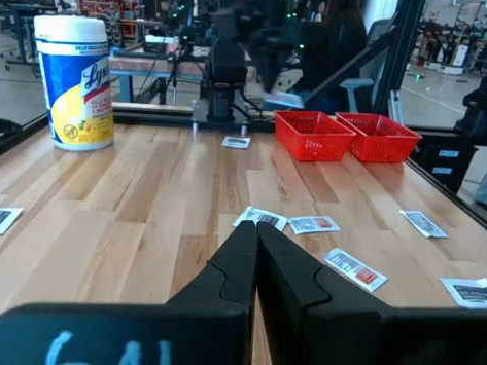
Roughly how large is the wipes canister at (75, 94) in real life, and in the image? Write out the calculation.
Real span ≈ 21.0 cm
Endpoints: (69, 16), (80, 149)
Apparent span = √((80 - 69)² + (149 - 16)²) = 133 px
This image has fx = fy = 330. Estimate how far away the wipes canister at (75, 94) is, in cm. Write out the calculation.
Distance from the camera = focal length · real span / apparent span = 330 · 21.0 / 133 = 52.1 cm
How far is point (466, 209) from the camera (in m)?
0.483
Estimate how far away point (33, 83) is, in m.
4.097
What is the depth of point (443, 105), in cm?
333.8
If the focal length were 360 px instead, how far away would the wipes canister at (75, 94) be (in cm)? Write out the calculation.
Distance from the camera = focal length · real span / apparent span = 360 · 21.0 / 133 = 56.8 cm
